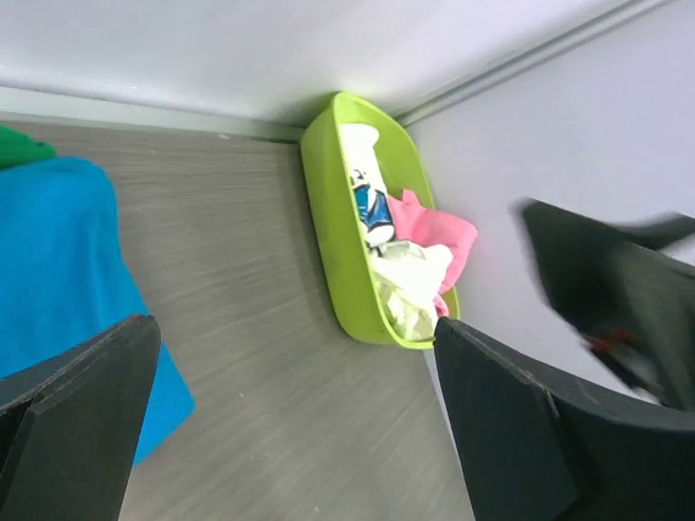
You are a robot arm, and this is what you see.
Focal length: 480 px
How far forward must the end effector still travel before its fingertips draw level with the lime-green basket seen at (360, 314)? 24.4 cm from the fingertips.
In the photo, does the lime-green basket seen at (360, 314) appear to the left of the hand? No
